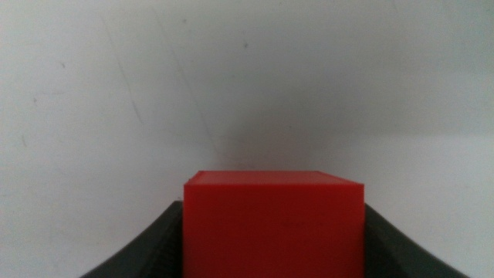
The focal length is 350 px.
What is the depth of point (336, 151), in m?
0.16
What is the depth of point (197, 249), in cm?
9.7
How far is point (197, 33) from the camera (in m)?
0.15
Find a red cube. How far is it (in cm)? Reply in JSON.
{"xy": [273, 221], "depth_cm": 9.7}
